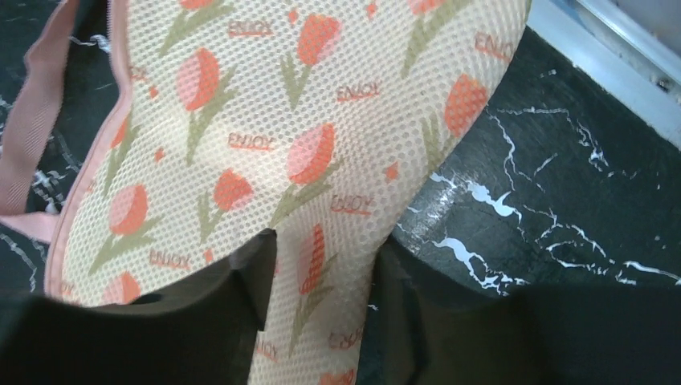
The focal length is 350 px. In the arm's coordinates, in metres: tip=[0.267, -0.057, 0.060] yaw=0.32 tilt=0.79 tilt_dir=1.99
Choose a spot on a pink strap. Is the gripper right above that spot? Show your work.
Pink strap: pixel (34, 112)
Going straight down, the gripper lands at: (322, 237)
Offset right in the picture: about -0.173 m
Offset up in the picture: about 0.062 m
Picture right, in the arm's axes = (cos(yaw), sin(yaw)) = (cos(0.32), sin(0.32)) = (0.949, 0.315)
Picture up, in the arm's axes = (-sin(yaw), cos(yaw)) = (-0.315, 0.949)
Move = offset right * picture right + offset up * picture up = -0.173 * (0.949, 0.315) + 0.062 * (-0.315, 0.949) = (-0.184, 0.004) m
Target = tip + move = (0.267, -0.057) + (-0.184, 0.004) = (0.083, -0.053) m
Distance to move = sqrt((-0.184)^2 + 0.004^2) = 0.184 m
Lined up (within 0.02 m)? 0.184 >= 0.02, so no
